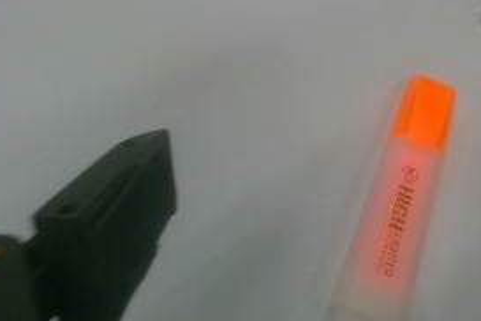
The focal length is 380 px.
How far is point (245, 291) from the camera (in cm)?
14.1
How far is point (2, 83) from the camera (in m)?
0.18
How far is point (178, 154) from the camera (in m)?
0.17
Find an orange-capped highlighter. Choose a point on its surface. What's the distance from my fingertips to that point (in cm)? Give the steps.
Where the fingertips would meet: at (328, 149), depth: about 11.4 cm
Orange-capped highlighter: at (372, 297), depth: about 14.3 cm
Ahead = object depth - fingertip depth = 14.3 - 11.4 = 2.9 cm
Right of the fingertips: about 1.9 cm
Down from the fingertips: about 5.8 cm
Distance = sqrt(ahead^2 + right^2 + down^2) = sqrt(2.9^2 + 1.9^2 + 5.8^2) = 6.8 cm
